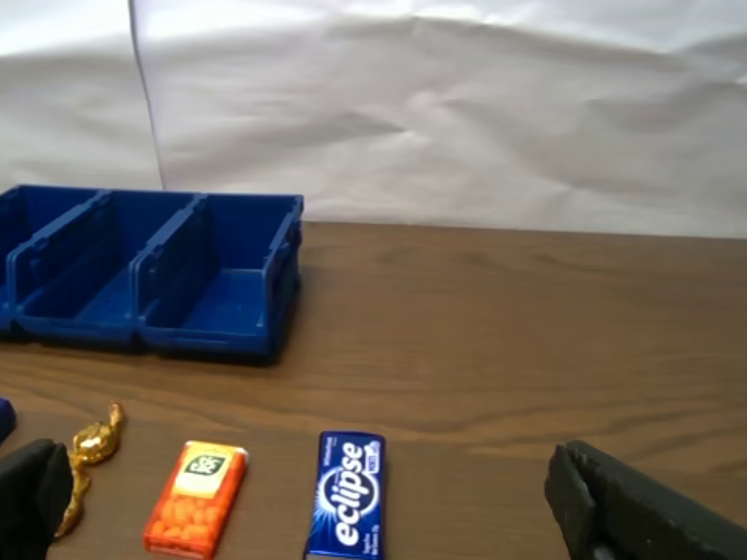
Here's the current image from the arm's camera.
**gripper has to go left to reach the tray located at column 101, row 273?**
yes

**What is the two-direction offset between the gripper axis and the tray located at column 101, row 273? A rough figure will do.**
left by 0.21 meters, down by 0.14 meters

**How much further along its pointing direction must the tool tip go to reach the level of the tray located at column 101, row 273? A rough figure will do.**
0.35 meters

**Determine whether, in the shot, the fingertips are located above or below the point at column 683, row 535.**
above

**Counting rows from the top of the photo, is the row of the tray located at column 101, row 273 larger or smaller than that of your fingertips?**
smaller

